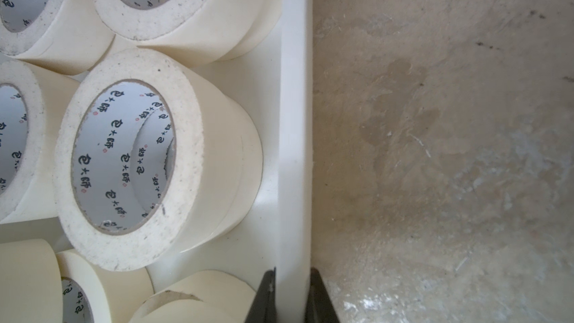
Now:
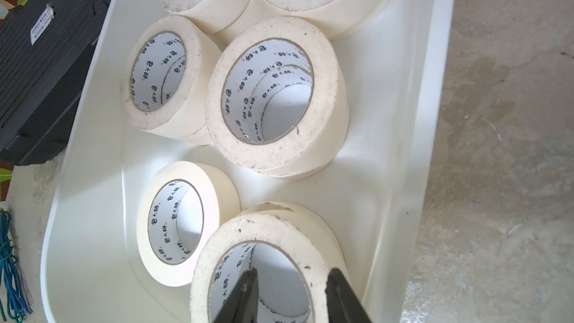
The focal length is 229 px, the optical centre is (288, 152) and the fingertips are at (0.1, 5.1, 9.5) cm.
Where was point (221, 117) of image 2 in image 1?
[74, 199]
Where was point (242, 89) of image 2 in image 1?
[111, 146]
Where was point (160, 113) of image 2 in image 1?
[5, 198]
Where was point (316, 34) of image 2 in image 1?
[171, 69]
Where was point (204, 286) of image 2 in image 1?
out of view
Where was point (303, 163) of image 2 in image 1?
[188, 243]
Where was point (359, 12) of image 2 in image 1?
[236, 27]
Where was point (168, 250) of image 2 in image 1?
out of view
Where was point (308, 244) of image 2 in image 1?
out of view
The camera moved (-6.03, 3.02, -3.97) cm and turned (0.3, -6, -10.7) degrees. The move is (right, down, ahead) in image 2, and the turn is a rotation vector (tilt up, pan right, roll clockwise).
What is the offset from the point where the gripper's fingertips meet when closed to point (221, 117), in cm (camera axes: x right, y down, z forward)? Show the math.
In image 1: (74, 199)
Lens distortion: small
Corrected for the turn = (74, 199) rotated by (-0.3, 6, 10.7) degrees = (110, 161)
Parallax in x = 110 - 221 = -111 px
Pixels from centre = 110 - 288 = -178 px
Depth = (focal length * move right - pixels from centre * move ahead) / parallax = (229 * (-6.03) - (-178) * (-3.97)) / (-111) = (-1380.87 - 706.66) / (-111) = -2087.53 / (-111) = 18.8 cm
Right of the camera ~ -5.5 cm
Down from the camera ~ -2.6 cm
From the fingertips = (right, down, depth) - fingertips = (-5.5, -2.6, 18.8) - (0.1, 5.1, 9.5) = (-5.6, -7.7, 9.3) cm
If I closed now, would that point be between the fingertips? no
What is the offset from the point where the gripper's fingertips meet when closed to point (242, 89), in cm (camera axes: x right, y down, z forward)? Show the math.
In image 1: (111, 146)
Lens distortion: small
Corrected for the turn = (111, 146) rotated by (-0.3, 6, 10.7) degrees = (150, 119)
Parallax in x = 150 - 242 = -92 px
Pixels from centre = 150 - 288 = -138 px
Depth = (focal length * move right - pixels from centre * move ahead) / parallax = (229 * (-6.03) - (-138) * (-3.97)) / (-92) = (-1380.87 - 547.86) / (-92) = -1928.73 / (-92) = 21.0 cm
Right of the camera ~ -4.3 cm
Down from the camera ~ -5.4 cm
From the fingertips = (right, down, depth) - fingertips = (-4.3, -5.4, 21.0) - (0.1, 5.1, 9.5) = (-4.4, -10.5, 11.5) cm
If I closed now, would that point be between the fingertips? no
